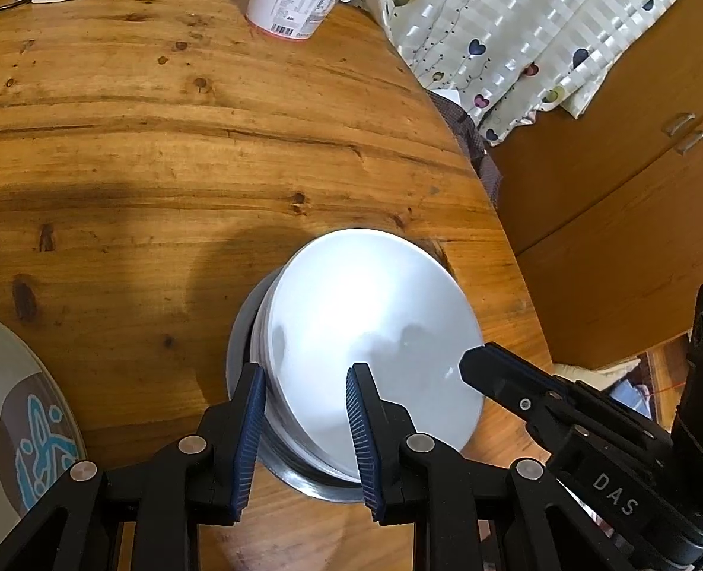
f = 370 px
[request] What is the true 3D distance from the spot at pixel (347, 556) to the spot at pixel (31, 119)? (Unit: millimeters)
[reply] 360
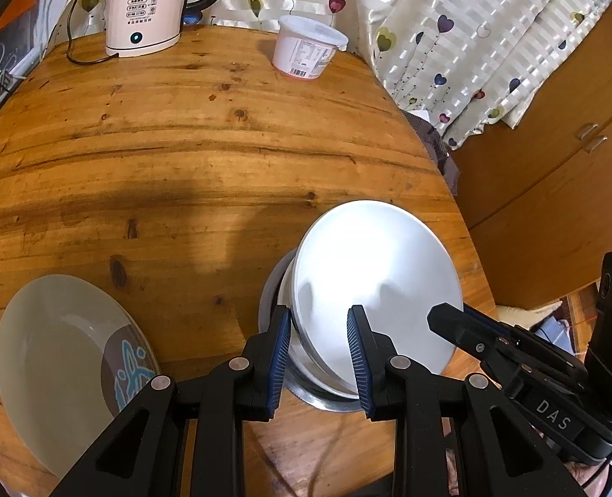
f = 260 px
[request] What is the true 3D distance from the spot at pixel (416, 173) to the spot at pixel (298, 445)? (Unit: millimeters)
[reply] 374
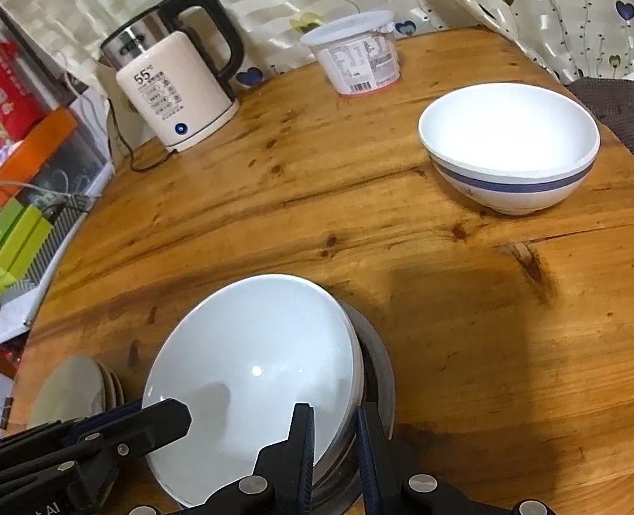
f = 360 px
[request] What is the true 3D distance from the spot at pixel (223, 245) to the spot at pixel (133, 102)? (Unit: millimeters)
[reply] 362
